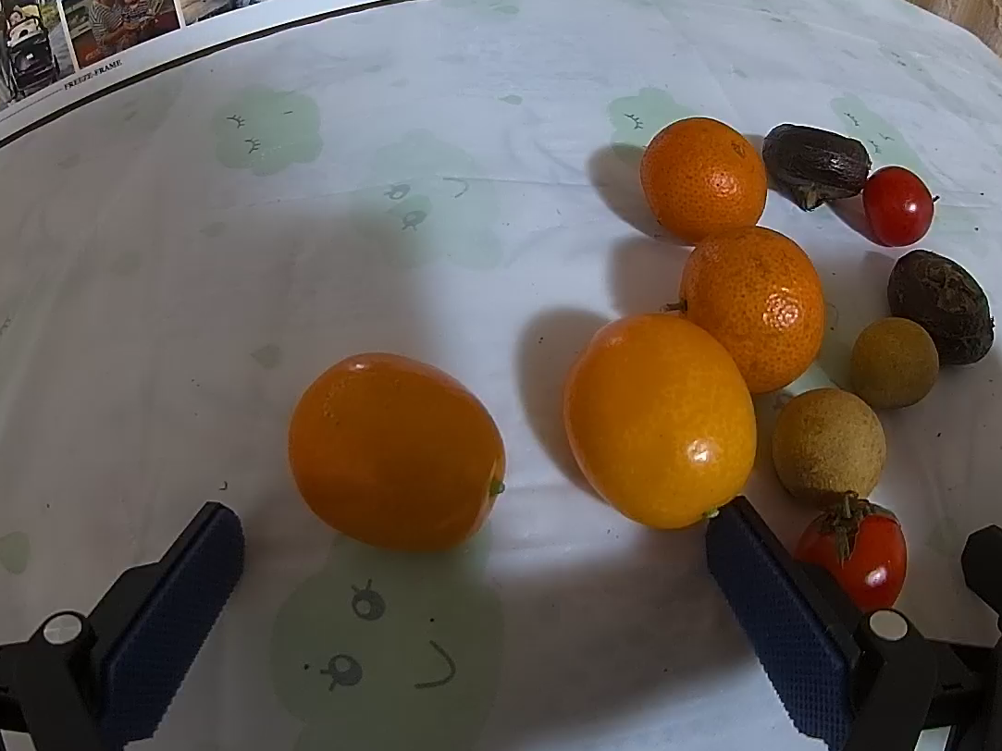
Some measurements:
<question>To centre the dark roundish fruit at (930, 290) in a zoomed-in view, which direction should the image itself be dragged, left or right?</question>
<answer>Left</answer>
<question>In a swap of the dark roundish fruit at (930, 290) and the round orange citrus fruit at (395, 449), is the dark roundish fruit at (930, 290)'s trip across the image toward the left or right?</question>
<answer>Left</answer>
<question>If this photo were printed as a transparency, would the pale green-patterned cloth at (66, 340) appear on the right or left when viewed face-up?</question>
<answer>Left</answer>
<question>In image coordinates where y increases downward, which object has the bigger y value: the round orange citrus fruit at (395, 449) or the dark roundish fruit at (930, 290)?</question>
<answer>The round orange citrus fruit</answer>
